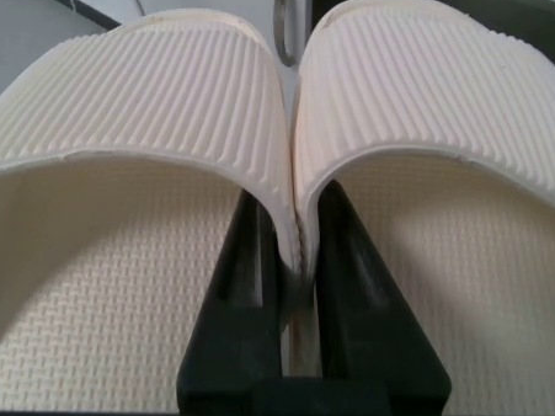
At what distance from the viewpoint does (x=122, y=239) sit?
0.417 feet

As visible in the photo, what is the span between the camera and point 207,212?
0.137m

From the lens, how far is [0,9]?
58.58 inches

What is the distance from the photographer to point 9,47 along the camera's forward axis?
1423 mm

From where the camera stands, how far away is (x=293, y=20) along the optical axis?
417 mm

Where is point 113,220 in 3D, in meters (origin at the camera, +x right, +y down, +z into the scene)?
(-0.054, 0.004, 0.130)

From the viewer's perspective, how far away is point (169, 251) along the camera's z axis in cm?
12.7

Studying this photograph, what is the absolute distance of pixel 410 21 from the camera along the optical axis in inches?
5.56

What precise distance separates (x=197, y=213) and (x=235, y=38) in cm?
6.5

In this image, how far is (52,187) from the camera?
0.126 m

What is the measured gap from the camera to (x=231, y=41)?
143 mm

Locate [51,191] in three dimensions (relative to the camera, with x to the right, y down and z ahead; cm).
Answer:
(-7.2, -0.5, 12.6)

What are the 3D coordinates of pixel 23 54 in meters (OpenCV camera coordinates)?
(-0.906, -0.547, 1.401)
